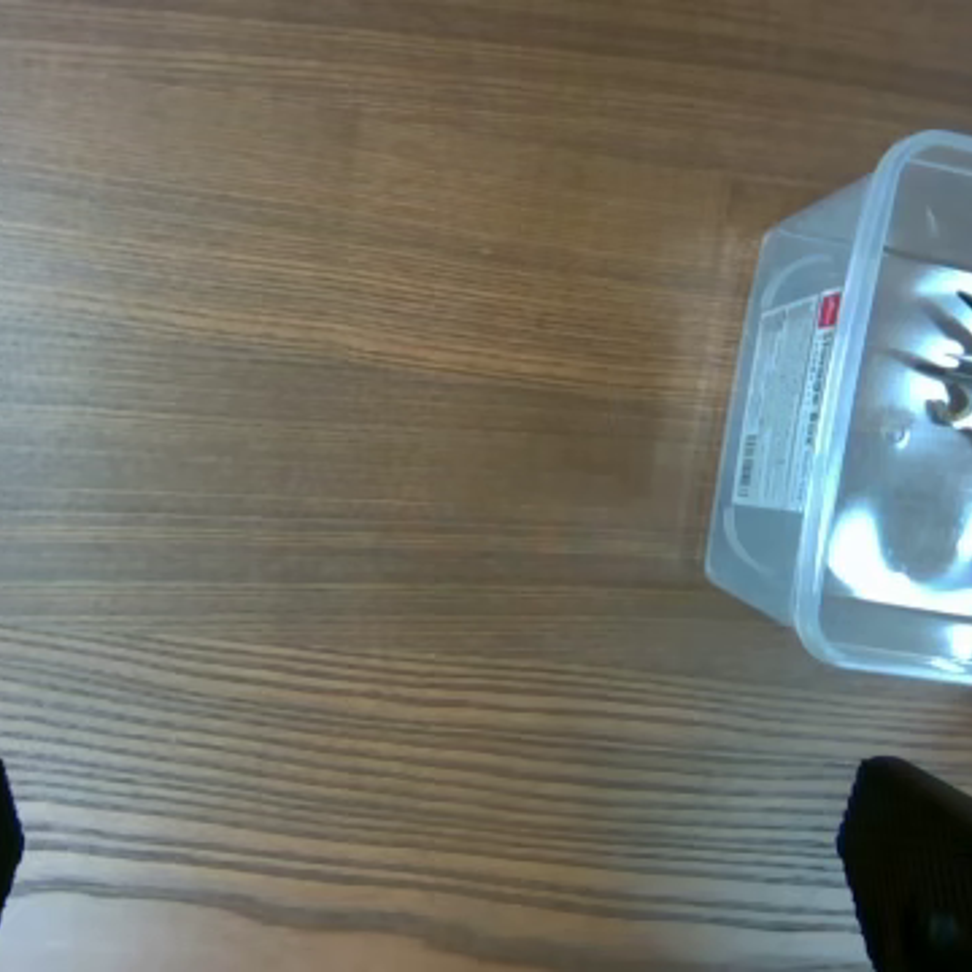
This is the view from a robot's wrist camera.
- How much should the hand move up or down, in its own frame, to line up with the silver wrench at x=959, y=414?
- The up/down move of the end effector in its own frame that lines it up with the silver wrench at x=959, y=414 is 76 mm down.
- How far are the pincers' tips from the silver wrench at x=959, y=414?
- From the end effector fingertips to the silver wrench at x=959, y=414 it is 404 mm.
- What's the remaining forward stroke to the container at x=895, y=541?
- Looking down the gripper's axis, the fingertips are behind the container at x=895, y=541 by 286 mm.
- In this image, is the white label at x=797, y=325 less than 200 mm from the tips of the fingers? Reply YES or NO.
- NO
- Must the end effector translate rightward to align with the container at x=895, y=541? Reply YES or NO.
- YES
